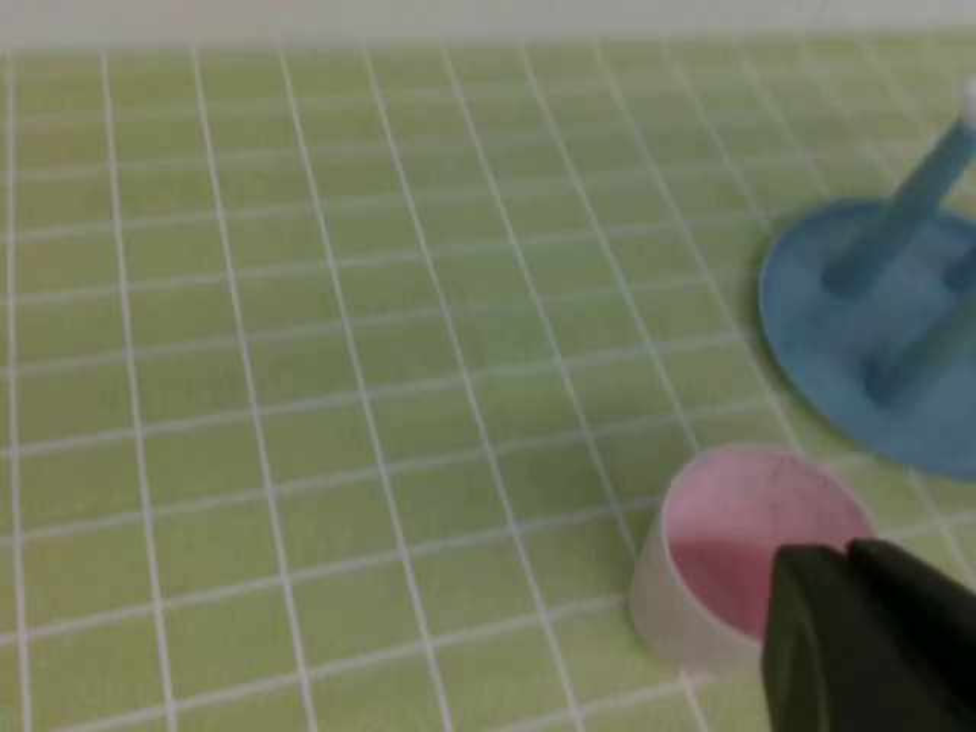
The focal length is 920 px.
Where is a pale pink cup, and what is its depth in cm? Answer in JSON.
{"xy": [740, 502], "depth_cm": 41.0}
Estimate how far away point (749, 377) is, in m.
0.505
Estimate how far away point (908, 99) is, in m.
0.671
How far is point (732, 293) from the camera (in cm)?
54.0
